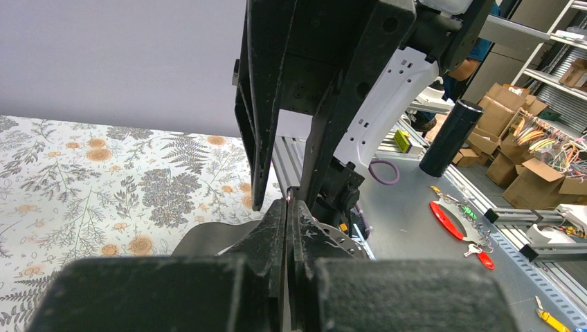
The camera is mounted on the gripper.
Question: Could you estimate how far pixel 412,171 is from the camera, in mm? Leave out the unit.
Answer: 824

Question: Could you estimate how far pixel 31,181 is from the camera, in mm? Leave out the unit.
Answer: 469

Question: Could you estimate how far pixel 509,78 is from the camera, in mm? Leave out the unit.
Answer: 3843

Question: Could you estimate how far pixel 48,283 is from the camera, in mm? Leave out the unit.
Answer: 355

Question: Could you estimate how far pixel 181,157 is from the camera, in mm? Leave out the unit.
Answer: 617

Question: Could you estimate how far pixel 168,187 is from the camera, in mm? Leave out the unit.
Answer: 538

